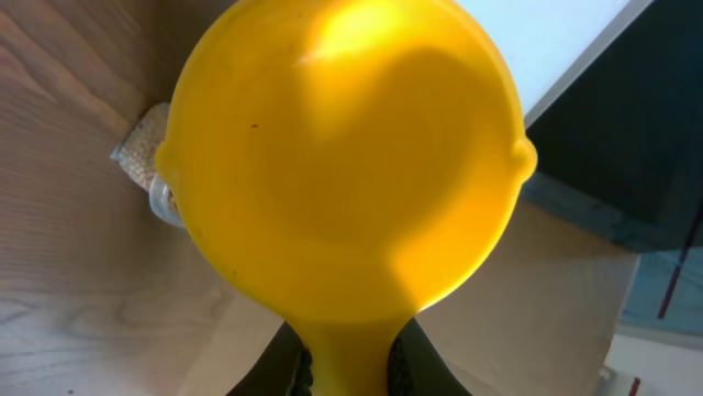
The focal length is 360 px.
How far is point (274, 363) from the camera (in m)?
0.062
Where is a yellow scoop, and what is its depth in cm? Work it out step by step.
Location: (347, 157)
Edge pixels: (191, 55), (476, 266)
Size in the image = √((476 - 191)² + (266 - 55)²) = 355 px
Actual size ≈ 8.0 cm
Depth = focal length × actual size / size in the image = 360 × 8.0 / 355 = 8.1 cm
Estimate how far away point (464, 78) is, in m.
0.086
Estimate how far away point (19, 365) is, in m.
0.361
